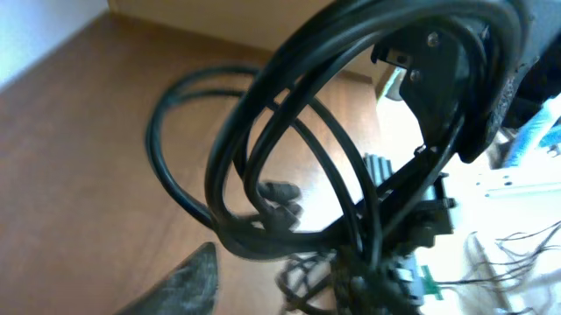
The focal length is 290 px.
Does the gap between the lens and the surface at (85,284) exceed 20 centimetres?
A. No
B. Yes
Answer:
B.
What's the range from the camera to the surface at (24,115)?
A. 51.8 centimetres
B. 33.9 centimetres
C. 22.2 centimetres
Answer:
A.
Checking: how far is the surface at (137,167) from my camera right now?
A. 49.8 centimetres
B. 103.8 centimetres
Answer:
A.
Determine the distance from the surface at (262,270) to the surface at (24,115).
A. 51.8 centimetres
B. 32.1 centimetres
C. 83.5 centimetres
D. 19.9 centimetres
Answer:
A.
So which is further, the surface at (358,122) or the surface at (175,238)?
A. the surface at (358,122)
B. the surface at (175,238)
Answer:
A.
Which object lies further away from the lens, the surface at (384,13) or the surface at (262,270)?
A. the surface at (384,13)
B. the surface at (262,270)
Answer:
B.
What's the 3D distance the surface at (85,284) to the surface at (137,167)?
A. 19.7 centimetres
B. 10.0 centimetres
C. 38.8 centimetres
D. 76.4 centimetres
Answer:
A.
